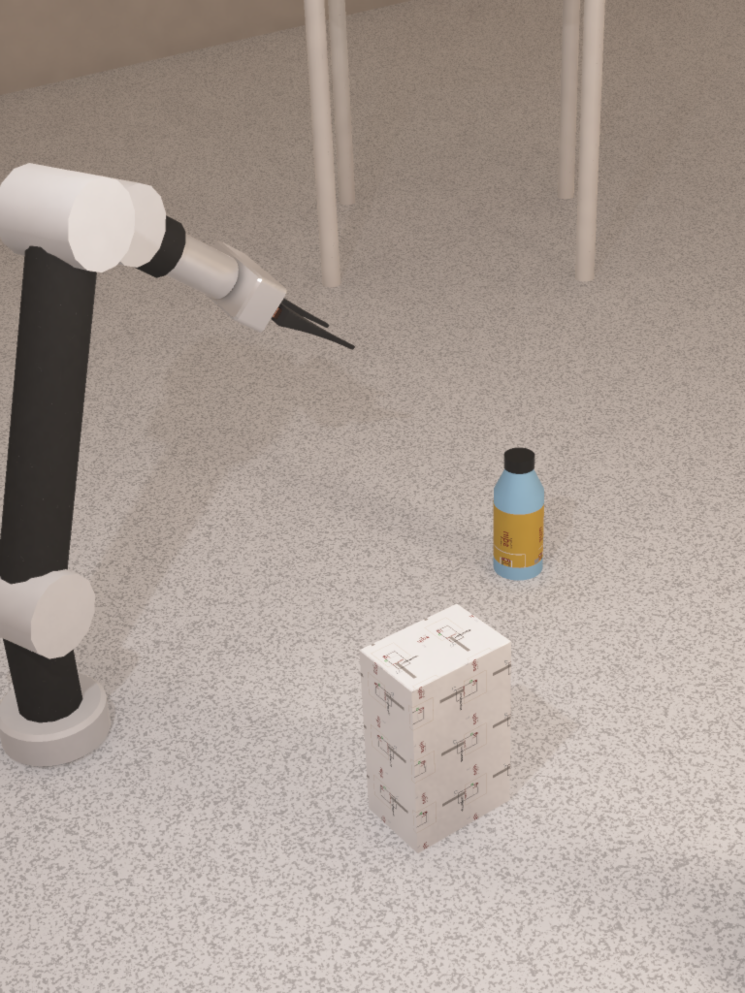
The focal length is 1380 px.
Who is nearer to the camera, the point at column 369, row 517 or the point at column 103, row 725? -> The point at column 103, row 725 is closest.
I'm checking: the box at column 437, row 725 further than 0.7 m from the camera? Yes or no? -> Yes
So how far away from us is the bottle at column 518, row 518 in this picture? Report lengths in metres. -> That's 1.343 m.
